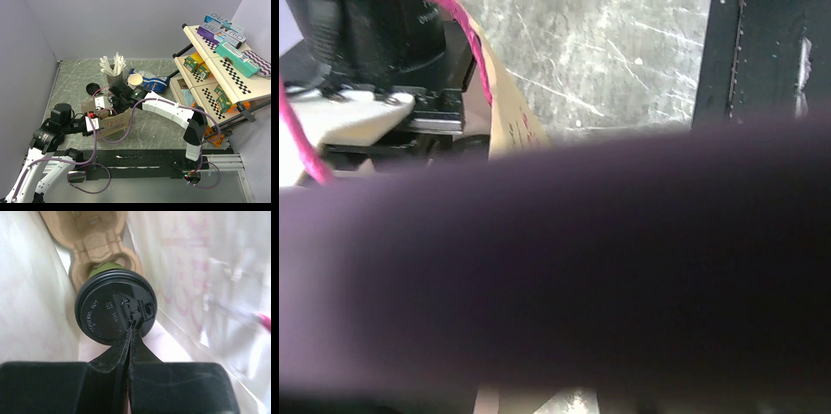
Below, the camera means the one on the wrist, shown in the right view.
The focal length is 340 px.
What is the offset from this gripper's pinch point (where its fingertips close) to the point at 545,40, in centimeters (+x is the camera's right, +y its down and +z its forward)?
(-0.5, -25.6, 32.4)

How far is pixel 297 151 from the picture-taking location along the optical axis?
9.5 cm

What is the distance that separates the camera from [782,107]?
0.352 m

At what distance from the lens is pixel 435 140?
15.8 centimetres

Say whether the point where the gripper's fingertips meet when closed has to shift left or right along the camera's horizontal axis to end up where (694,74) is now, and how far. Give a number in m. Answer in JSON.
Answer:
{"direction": "right", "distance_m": 0.172}

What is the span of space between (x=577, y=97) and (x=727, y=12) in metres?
0.201

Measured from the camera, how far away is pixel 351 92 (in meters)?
0.130

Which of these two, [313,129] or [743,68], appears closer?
[313,129]

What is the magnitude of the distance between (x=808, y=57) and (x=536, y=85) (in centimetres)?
31.2

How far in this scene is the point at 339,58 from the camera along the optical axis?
129 mm

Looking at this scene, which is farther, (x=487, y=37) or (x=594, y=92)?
(x=487, y=37)

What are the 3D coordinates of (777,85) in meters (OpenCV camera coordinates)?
(0.240, -0.132, 0.358)

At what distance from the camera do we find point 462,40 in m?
0.167

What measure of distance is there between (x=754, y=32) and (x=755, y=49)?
0.021 meters

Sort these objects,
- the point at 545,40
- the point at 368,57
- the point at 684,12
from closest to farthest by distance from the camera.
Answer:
the point at 368,57, the point at 684,12, the point at 545,40

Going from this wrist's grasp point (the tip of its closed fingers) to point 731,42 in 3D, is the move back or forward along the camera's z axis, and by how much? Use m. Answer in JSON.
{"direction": "forward", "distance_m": 0.239}

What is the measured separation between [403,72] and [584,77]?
338 millimetres

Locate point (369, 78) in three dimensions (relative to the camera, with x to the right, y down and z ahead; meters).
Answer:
(-0.074, -0.052, 0.134)

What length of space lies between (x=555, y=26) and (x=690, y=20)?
7.03 inches

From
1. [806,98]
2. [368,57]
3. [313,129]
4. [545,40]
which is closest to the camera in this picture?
[313,129]

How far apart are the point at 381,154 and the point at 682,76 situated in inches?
14.56

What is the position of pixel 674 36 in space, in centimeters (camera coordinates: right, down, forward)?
(14.9, -21.2, 41.2)

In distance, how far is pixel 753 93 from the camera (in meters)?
0.366

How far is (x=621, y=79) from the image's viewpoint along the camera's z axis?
423mm

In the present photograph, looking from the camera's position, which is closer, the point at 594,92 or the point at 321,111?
the point at 321,111

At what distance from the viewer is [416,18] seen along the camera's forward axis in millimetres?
133

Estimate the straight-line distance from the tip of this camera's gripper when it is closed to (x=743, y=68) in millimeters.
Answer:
361
